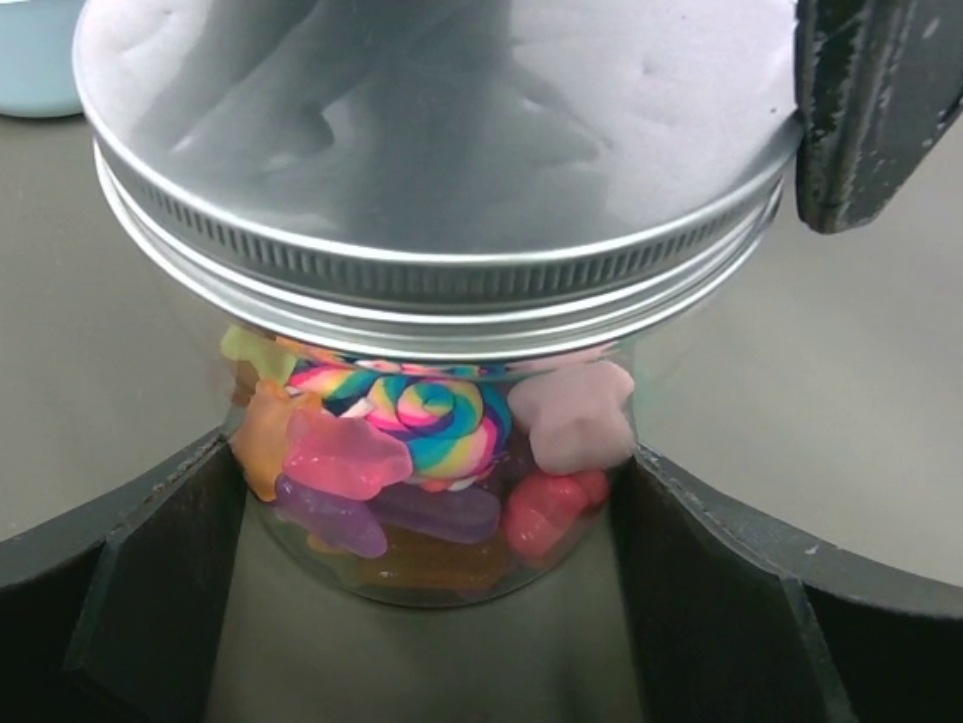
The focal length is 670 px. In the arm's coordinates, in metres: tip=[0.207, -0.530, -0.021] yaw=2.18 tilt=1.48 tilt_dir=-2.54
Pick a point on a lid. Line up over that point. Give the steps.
Lid: at (457, 157)
Spot straight below the gripper: (426, 451)
Gap right in the image ≈ 0.002 m
Gap up in the image ≈ -0.009 m (measured parallel to the ground, though from here the point appears above the landing spot)
Image right, in the arm's axes = (cos(yaw), sin(yaw)) = (cos(2.18), sin(2.18)) = (-0.572, 0.820)
Image up, in the arm's axes = (-sin(yaw), cos(yaw)) = (-0.820, -0.572)
Move = gap right · image right + gap up · image up = 0.002 · (-0.572, 0.820) + (-0.009) · (-0.820, -0.572) = (0.006, 0.007) m
Target = tip + move = (0.207, -0.530) + (0.006, 0.007) = (0.213, -0.523) m
Distance to move = √(0.006² + 0.007²) = 0.009 m
Lined up already (within 0.02 m)? 0.009 < 0.02, so yes
